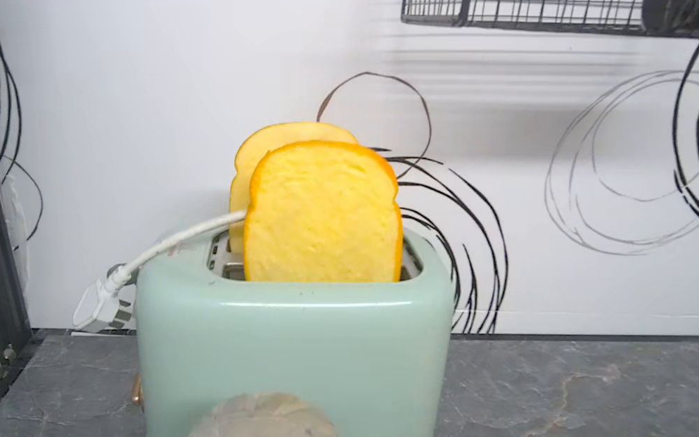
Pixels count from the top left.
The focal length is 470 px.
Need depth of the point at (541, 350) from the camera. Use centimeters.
55.5 cm

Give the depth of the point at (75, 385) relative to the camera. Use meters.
0.423 m

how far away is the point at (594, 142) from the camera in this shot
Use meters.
0.554 m

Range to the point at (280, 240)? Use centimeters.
31.4 cm

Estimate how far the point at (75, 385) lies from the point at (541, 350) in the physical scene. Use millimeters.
491 mm

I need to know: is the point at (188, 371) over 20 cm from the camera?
yes

